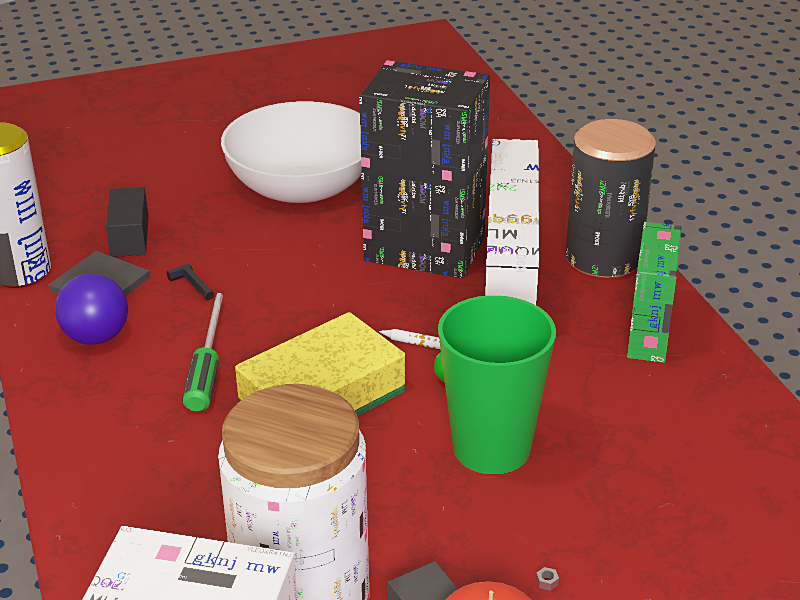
How much depth separates the nut at column 547, row 574 from the box at column 424, row 167?
Options: 8.1 cm | 23.0 cm | 38.5 cm | 13.7 cm
Answer: 23.0 cm
How far does the cup at column 494, row 391 lie from the point of view of this shot?
Options: 379.2 cm | 45.2 cm | 91.8 cm | 186.6 cm
Answer: 91.8 cm
Does the surface at column 150, row 328 sit beyond the 200 cm mark from the camera?
Options: No | Yes
Answer: No
